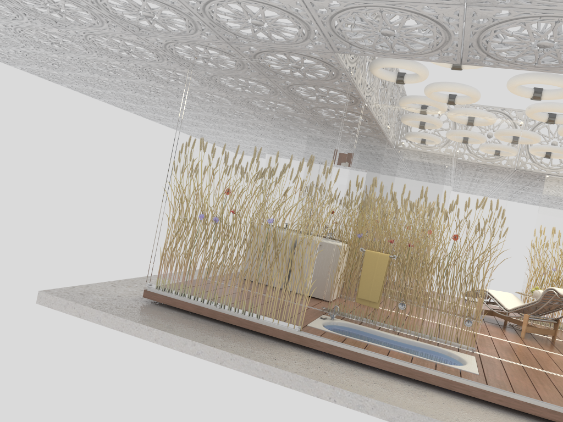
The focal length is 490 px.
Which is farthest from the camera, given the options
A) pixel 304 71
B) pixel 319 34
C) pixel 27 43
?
pixel 27 43

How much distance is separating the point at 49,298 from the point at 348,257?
3.31 meters

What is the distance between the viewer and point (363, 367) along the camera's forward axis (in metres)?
4.61

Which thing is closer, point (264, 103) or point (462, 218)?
point (264, 103)

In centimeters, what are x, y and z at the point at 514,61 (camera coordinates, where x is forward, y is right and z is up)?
(418, 200, 129)

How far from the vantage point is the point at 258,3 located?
159 inches

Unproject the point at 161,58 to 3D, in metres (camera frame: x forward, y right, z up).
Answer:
(6.59, -1.62, 2.06)

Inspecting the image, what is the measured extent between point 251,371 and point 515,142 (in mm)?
3736

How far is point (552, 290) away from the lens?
662cm

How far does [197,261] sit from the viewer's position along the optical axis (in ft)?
16.9

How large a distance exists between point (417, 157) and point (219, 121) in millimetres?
2334

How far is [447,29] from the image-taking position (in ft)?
12.5

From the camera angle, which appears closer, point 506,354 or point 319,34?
point 319,34

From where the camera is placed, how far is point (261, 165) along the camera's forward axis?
16.3 ft

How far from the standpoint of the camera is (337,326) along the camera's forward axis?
552 cm

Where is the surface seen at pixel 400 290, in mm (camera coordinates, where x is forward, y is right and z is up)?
(5678, 1386, -925)

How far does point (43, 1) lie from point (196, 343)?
393 cm

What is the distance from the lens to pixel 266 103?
4986mm

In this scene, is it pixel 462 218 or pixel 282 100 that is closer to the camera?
pixel 282 100

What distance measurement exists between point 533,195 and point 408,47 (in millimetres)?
11211

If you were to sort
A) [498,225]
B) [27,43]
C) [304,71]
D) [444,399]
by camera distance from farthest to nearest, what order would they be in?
[27,43], [498,225], [304,71], [444,399]

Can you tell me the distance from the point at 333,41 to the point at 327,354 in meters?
3.02

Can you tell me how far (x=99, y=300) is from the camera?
5.07m
